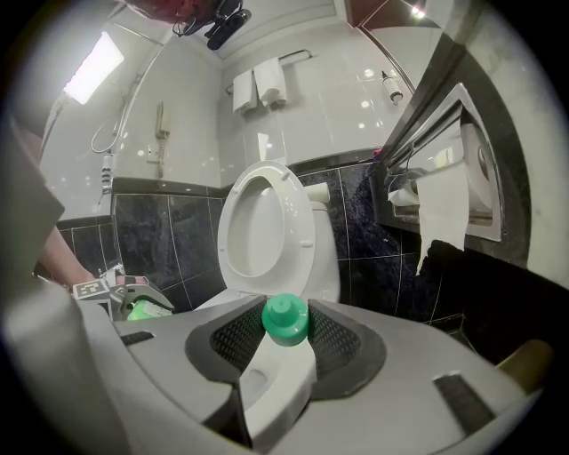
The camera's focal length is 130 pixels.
sensor-to-point at (x=220, y=258) distance: 44.6 cm
sensor-to-point at (x=272, y=301) distance: 9.4 cm
sensor-to-point at (x=380, y=123) distance: 43.1 cm
sensor-to-point at (x=204, y=214) distance: 67.0 cm
sensor-to-point at (x=380, y=235) distance: 49.3 cm
sensor-to-point at (x=165, y=232) distance: 46.6 cm
estimated 3D distance, the point at (x=380, y=123) to the point at (x=238, y=221): 73.1 cm
